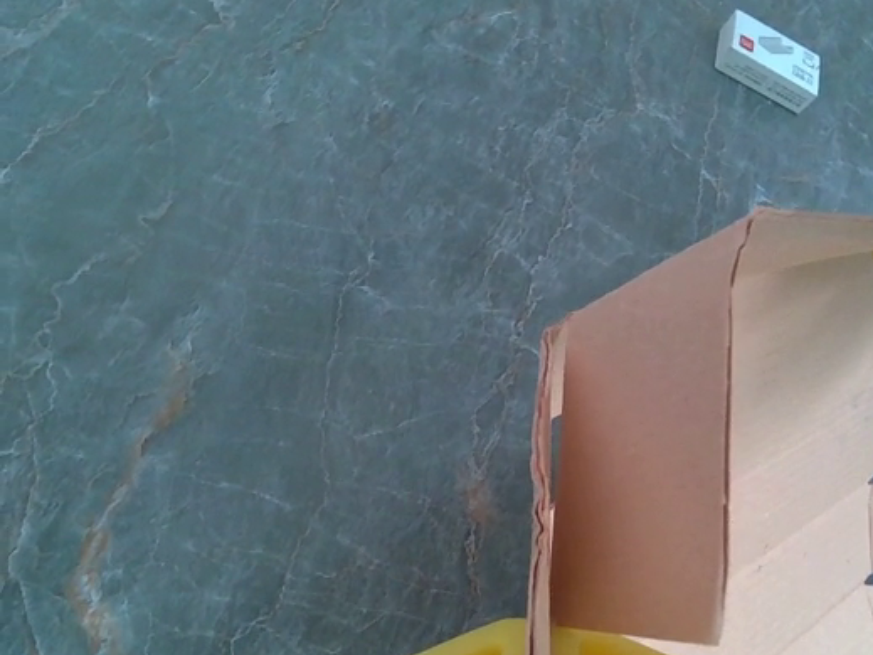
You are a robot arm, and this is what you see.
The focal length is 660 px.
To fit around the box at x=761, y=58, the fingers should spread 3.2 centimeters.
